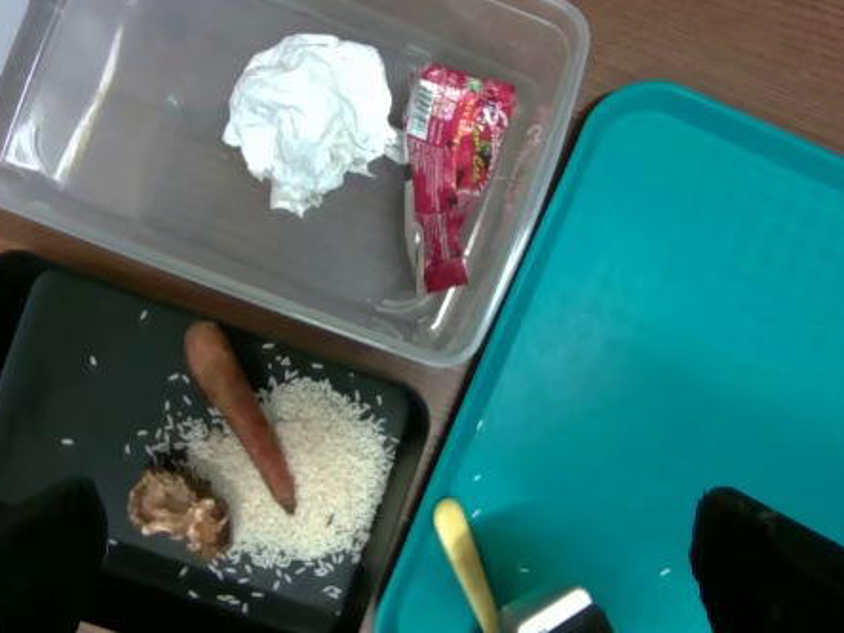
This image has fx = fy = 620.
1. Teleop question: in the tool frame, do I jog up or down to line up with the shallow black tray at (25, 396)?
Down
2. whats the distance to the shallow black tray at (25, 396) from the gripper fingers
14.6 inches
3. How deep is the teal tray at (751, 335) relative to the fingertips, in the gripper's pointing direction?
10.8 inches
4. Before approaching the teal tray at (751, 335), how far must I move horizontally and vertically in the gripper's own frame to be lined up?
Right by 8.9 inches, then down by 5.0 inches
